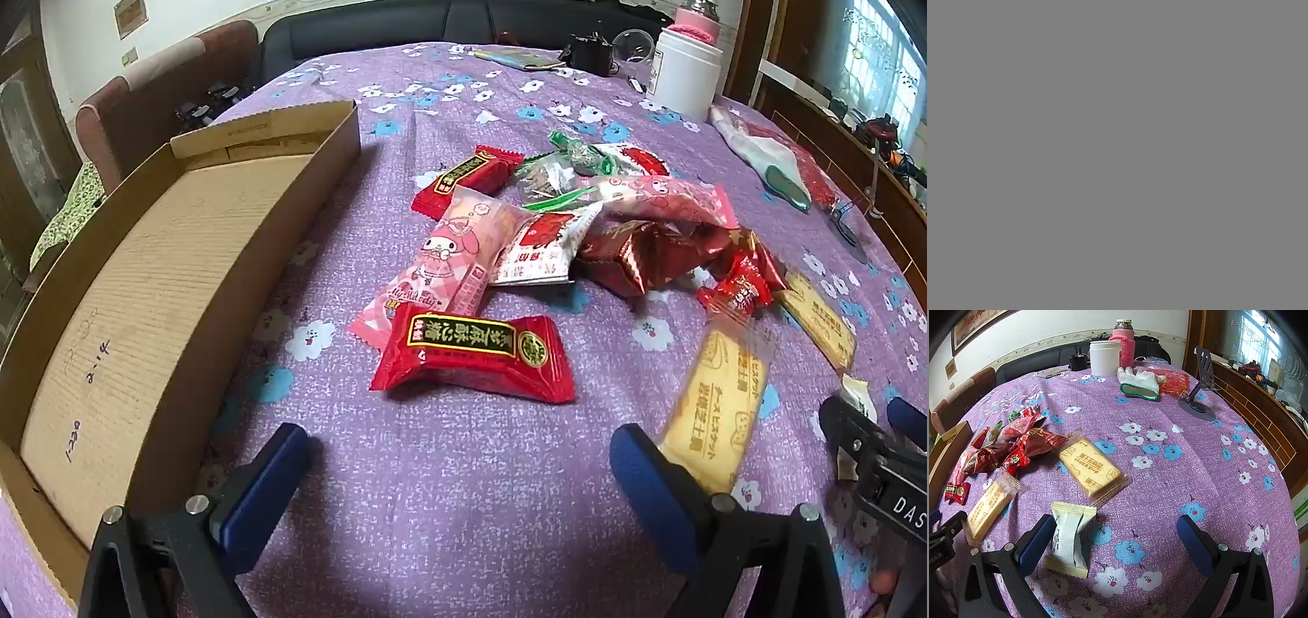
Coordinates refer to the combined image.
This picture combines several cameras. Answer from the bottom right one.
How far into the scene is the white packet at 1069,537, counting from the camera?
8.8 cm.
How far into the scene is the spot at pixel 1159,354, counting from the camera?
101.5 cm.
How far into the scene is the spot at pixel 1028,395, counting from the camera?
27.2 cm.
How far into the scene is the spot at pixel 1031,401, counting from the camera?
24.4 cm.
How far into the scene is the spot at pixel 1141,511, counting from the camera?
11.7 cm.
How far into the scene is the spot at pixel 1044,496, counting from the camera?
12.4 cm.
